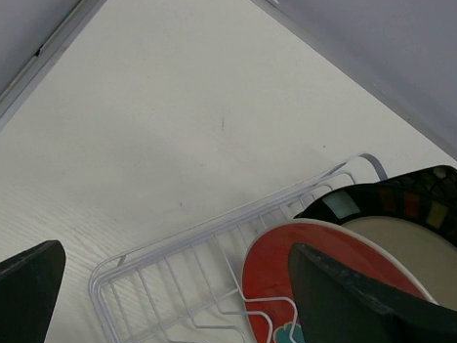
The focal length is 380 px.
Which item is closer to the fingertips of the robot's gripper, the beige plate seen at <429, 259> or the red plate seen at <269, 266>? The red plate
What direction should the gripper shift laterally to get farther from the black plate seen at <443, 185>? Left
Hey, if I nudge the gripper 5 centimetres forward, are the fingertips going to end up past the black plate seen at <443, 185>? No
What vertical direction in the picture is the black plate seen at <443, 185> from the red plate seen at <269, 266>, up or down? Up
